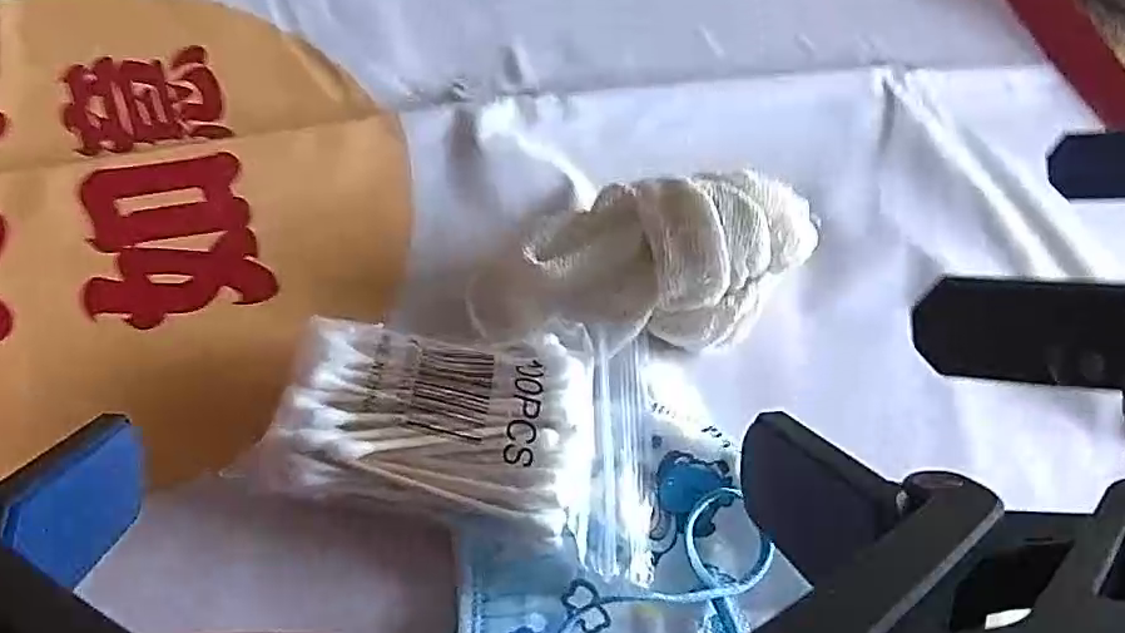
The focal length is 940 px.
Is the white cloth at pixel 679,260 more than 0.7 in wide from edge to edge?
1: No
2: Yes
2

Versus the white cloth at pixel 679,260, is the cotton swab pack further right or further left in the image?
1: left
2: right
1

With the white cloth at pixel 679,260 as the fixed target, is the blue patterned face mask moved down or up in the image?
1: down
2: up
2

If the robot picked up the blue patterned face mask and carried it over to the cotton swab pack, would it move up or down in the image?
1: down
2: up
2

